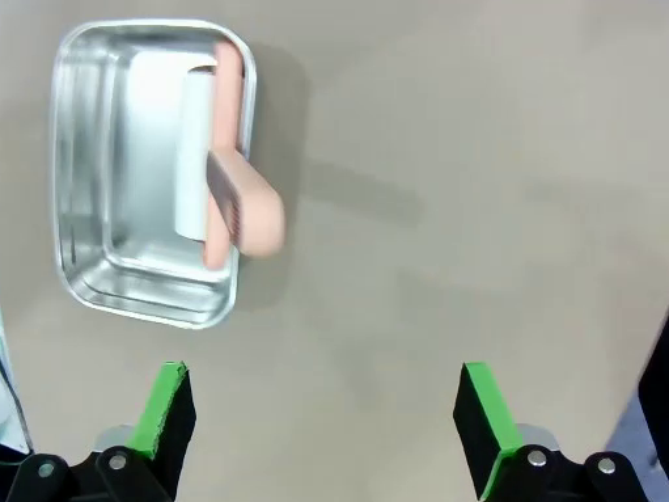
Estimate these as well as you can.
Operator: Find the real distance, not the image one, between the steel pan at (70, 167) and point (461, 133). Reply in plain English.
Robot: The estimated distance from point (461, 133) to the steel pan at (70, 167) is 0.261 m.
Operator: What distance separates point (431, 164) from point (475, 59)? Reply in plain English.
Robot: Point (475, 59) lies at a distance from point (431, 164) of about 0.077 m.
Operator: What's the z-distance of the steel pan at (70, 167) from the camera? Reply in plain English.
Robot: Along the camera's viewing axis, the steel pan at (70, 167) is 0.276 m out.
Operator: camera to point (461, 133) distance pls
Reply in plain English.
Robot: Looking through the camera, point (461, 133) is about 0.303 m away.
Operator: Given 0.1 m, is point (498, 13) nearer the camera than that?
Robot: no
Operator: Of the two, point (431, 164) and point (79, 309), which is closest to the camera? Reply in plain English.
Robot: Of point (431, 164) and point (79, 309), the one in front from the camera's view is point (431, 164).
